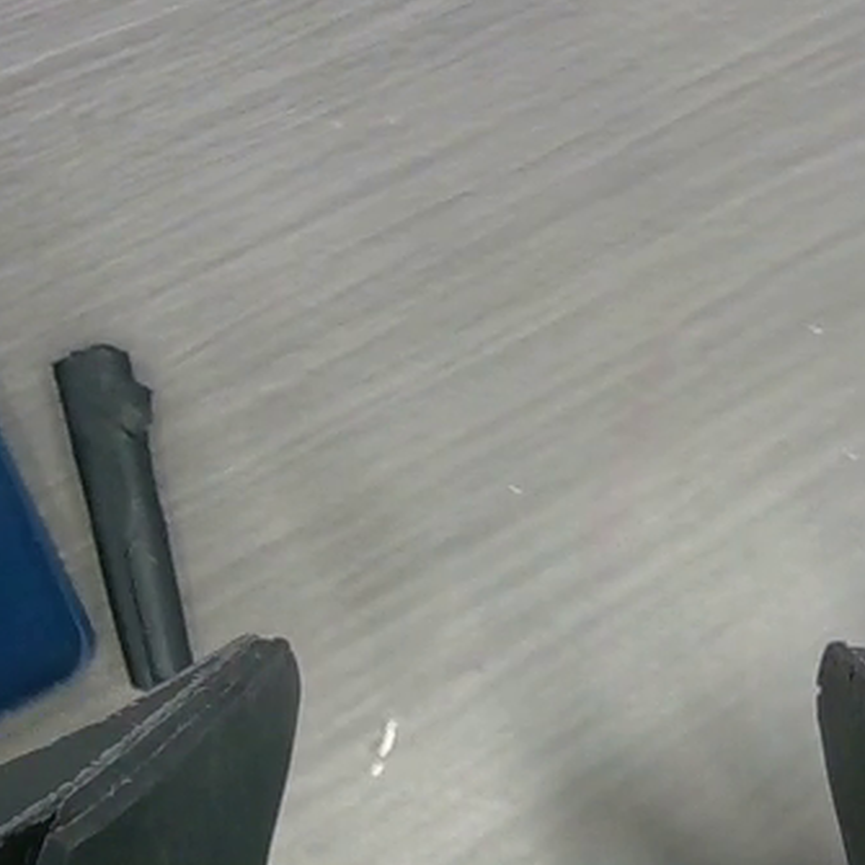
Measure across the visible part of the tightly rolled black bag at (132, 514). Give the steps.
True size ≈ 2.4 cm
Edges: (91, 524), (161, 508)
Apparent size = √((161 - 91)² + (524 - 508)²) = 72 px
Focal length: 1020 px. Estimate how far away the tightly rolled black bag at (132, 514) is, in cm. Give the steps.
Distance = focal length · true size / apparent size = 1020 · 2.4 / 72 = 34.0 cm
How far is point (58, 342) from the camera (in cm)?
36.6
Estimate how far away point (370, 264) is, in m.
0.40
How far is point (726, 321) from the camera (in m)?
0.44
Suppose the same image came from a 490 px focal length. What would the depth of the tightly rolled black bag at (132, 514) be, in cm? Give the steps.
Distance = focal length · true size / apparent size = 490 · 2.4 / 72 = 16.3 cm
